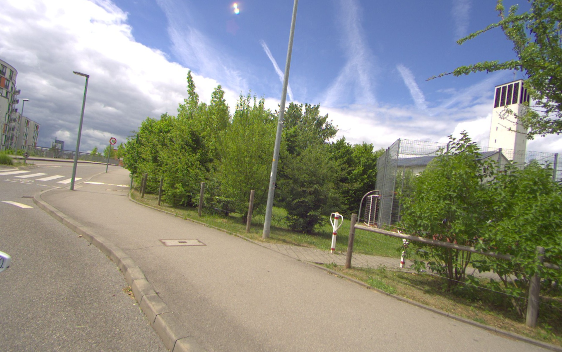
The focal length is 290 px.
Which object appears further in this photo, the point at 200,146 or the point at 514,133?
the point at 200,146

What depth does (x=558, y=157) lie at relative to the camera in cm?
1454

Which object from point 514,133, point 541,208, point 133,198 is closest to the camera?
point 541,208

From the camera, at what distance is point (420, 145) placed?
52.5ft

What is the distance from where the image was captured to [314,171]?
9166mm

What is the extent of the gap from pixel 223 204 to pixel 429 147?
39.7 ft

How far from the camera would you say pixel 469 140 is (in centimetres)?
471

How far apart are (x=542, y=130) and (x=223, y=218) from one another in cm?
848

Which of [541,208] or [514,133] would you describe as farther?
[514,133]

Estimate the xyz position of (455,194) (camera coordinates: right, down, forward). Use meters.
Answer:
(2.87, 0.29, 4.74)

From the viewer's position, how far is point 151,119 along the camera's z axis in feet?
58.1

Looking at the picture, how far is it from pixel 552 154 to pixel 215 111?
19.2 m

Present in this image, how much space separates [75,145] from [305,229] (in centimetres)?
1098

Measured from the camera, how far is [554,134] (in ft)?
17.6

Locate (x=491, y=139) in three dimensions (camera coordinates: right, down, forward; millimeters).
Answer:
(56037, -9297, 76973)

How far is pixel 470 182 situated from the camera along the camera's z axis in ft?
13.6

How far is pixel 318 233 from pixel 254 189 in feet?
8.91

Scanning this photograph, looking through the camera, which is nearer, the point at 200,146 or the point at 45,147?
the point at 200,146

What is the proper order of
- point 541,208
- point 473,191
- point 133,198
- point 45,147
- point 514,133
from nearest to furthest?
point 541,208 → point 473,191 → point 514,133 → point 133,198 → point 45,147

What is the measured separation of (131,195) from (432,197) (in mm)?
12772

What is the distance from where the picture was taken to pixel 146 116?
17.7 metres

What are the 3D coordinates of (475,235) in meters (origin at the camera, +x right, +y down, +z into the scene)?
(2.93, 0.86, 4.33)

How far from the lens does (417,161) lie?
21.7m
